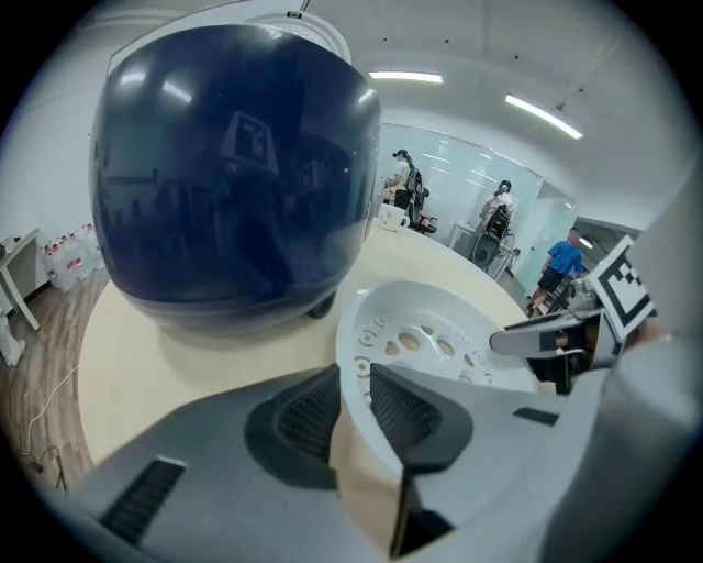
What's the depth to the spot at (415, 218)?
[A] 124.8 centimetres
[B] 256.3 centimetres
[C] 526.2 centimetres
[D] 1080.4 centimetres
B
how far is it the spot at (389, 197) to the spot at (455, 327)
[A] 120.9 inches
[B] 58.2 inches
A
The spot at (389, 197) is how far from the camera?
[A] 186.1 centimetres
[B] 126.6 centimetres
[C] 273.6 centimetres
C
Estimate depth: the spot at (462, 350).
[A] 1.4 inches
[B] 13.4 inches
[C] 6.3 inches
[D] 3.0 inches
C
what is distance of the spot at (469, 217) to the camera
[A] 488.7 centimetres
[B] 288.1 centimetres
B
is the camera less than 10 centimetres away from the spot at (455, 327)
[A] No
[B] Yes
A
